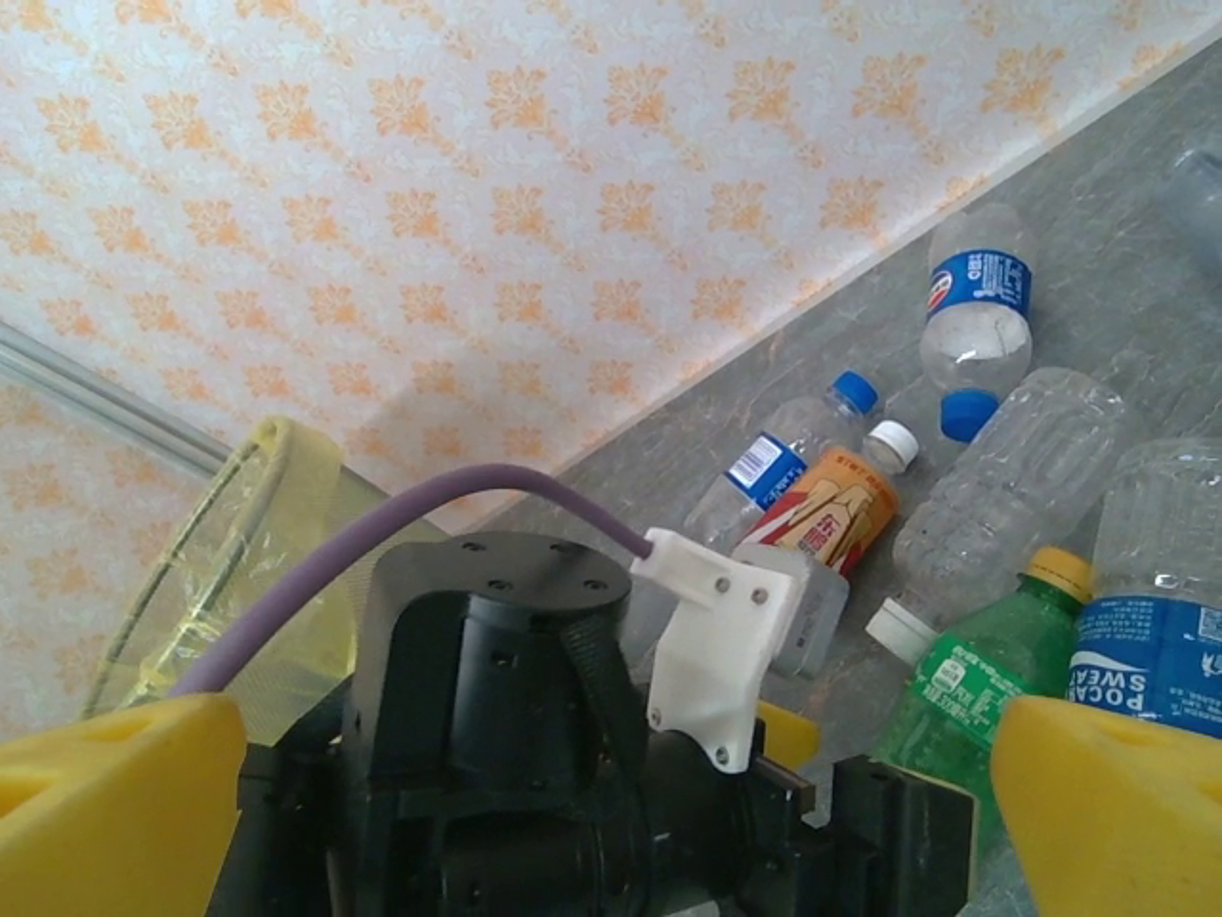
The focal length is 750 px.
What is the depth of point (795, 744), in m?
0.34
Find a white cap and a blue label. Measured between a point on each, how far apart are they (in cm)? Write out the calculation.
White cap: pixel (892, 434), depth: about 46.0 cm
Blue label: pixel (982, 276), depth: about 43.9 cm
Difference across the image: about 10.4 cm
Depth difference = 46.0 - 43.9 = 2.1 cm
Distance = sqrt(difference across the image^2 + depth difference^2) = sqrt(10.4^2 + 2.1^2) = 10.6 cm
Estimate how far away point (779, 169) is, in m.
0.61
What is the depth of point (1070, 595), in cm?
32.5
